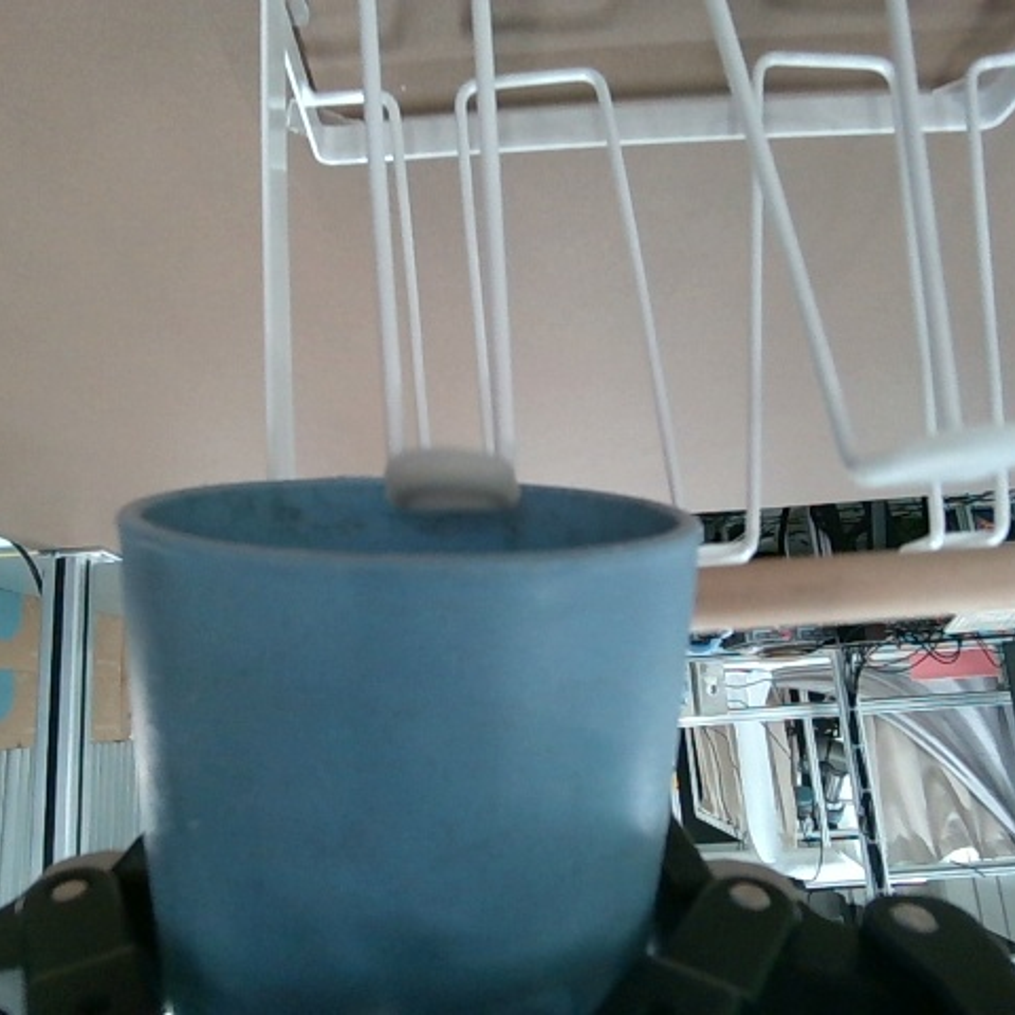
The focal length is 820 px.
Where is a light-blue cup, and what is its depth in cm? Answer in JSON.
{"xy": [407, 713], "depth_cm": 8.5}
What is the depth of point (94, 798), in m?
0.845
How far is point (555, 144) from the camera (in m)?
0.276
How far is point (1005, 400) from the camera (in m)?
0.576
